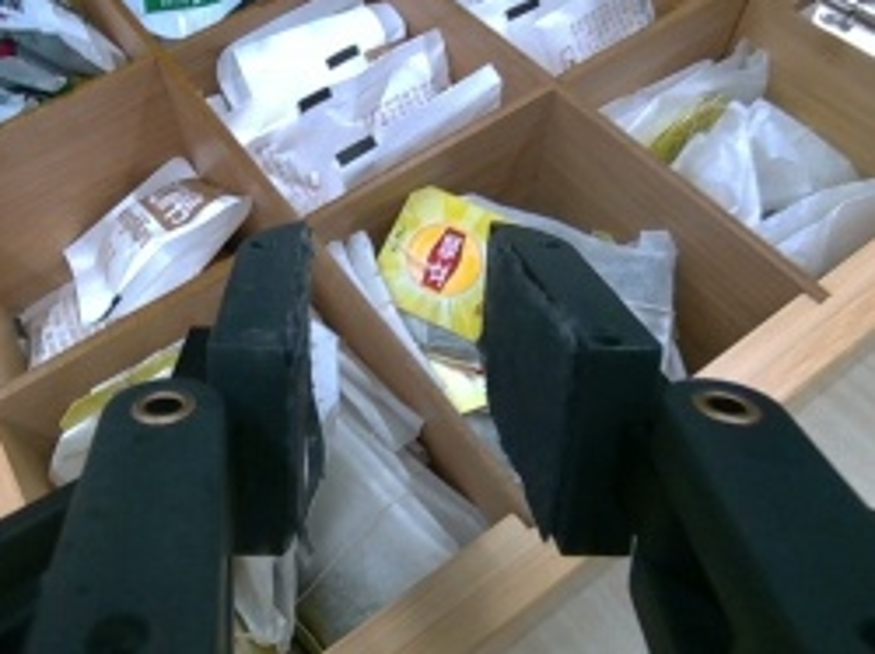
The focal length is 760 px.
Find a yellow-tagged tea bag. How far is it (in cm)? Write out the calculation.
Pixel: (432, 257)
Edges: (421, 315), (466, 201)
Size in pixels = √((466 - 421)² + (315 - 201)²) = 123 px
True size ≈ 2.7 cm
Distance from the camera = focal length · true size / size in pixels = 760 · 2.7 / 123 = 16.7 cm
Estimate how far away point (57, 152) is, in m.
0.20
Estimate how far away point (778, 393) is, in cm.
12.8
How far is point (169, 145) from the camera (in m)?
0.21
